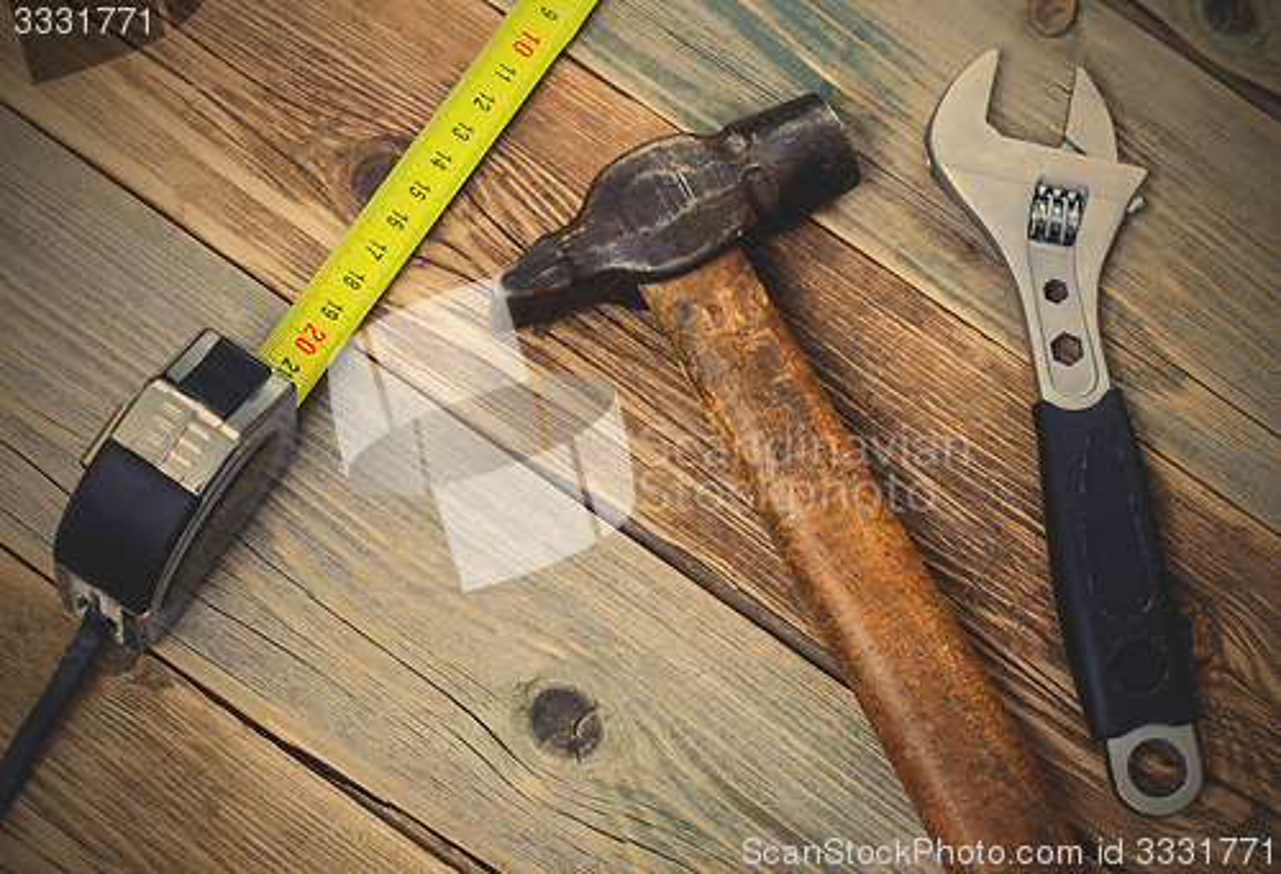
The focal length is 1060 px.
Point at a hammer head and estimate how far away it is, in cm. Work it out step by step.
Location: (685, 206)
Edges: (505, 296), (844, 129)
Apparent size = √((844 - 505)² + (296 - 129)²) = 378 px
Actual size ≈ 10.1 cm
Distance = focal length · actual size / apparent size = 1060 · 10.1 / 378 = 28.3 cm
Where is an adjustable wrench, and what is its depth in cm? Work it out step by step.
Location: (1079, 413)
Edges: (992, 49), (1161, 813)
Apparent size = √((1161 - 992)² + (813 - 49)²) = 782 px
Actual size ≈ 21.9 cm
Distance = focal length · actual size / apparent size = 1060 · 21.9 / 782 = 29.7 cm
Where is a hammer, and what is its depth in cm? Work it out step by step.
Location: (810, 488)
Edges: (641, 149), (1010, 865)
Apparent size = √((1010 - 641)² + (865 - 149)²) = 805 px
Actual size ≈ 20.9 cm
Distance = focal length · actual size / apparent size = 1060 · 20.9 / 805 = 27.5 cm
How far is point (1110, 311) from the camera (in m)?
0.317
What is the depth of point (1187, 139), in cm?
32.0
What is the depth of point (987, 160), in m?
0.308
